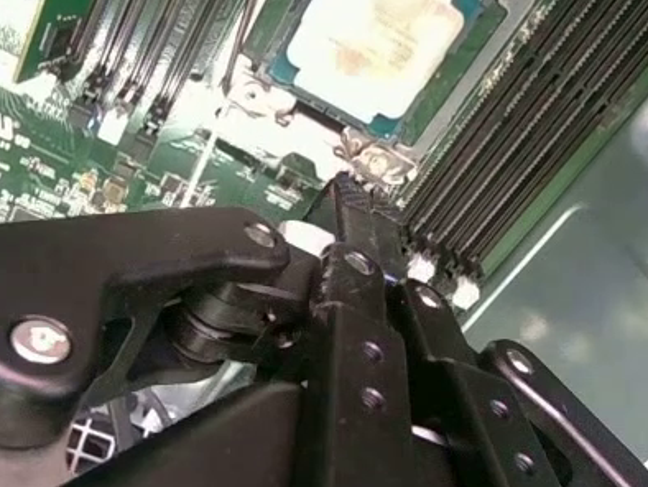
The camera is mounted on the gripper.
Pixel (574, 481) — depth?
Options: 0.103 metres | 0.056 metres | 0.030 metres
0.103 metres
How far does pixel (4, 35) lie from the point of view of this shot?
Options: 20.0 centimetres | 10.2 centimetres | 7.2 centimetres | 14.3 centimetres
20.0 centimetres
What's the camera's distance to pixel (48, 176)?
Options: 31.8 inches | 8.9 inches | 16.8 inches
8.9 inches
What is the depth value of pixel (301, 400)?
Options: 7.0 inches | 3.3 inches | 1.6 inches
3.3 inches
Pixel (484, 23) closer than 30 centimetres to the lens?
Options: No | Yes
Yes
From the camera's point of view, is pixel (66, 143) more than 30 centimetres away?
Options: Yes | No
No
